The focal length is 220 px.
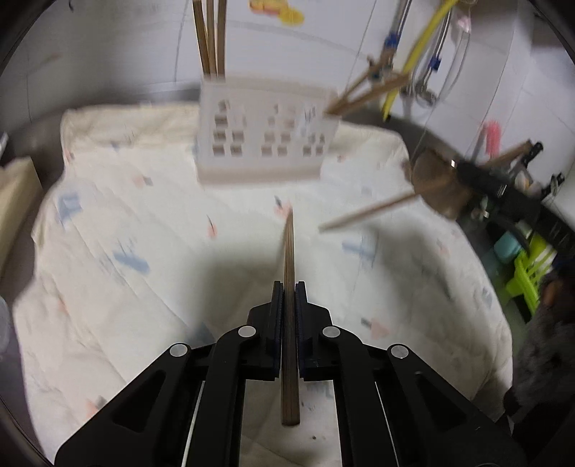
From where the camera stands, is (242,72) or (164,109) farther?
(242,72)

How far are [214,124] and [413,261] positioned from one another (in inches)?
12.05

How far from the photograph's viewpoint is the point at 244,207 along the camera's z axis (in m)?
0.266

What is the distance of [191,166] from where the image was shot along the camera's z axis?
0.299 m

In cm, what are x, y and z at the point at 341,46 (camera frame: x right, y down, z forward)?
(10.0, -35.3, 30.2)

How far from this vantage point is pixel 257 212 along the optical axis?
0.265m

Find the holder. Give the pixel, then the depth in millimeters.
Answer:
(266,140), 257 millimeters

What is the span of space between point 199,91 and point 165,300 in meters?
0.302

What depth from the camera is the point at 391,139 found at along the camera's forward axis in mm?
476

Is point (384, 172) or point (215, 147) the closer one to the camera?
point (215, 147)

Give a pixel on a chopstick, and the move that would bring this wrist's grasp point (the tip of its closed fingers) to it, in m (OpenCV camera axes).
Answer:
[288, 272], offset (-0.001, -0.006, 0.022)

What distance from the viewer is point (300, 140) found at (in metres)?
0.277

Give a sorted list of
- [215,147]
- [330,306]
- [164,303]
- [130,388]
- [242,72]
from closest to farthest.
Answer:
1. [130,388]
2. [164,303]
3. [330,306]
4. [215,147]
5. [242,72]

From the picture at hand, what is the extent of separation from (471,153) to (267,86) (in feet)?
1.877

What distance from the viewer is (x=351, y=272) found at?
0.234 m

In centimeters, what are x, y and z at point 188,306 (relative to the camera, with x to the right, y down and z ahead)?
(-8.7, 6.3, 16.8)

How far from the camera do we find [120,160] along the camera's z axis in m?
0.255

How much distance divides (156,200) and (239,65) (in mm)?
258

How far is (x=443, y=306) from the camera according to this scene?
0.224m
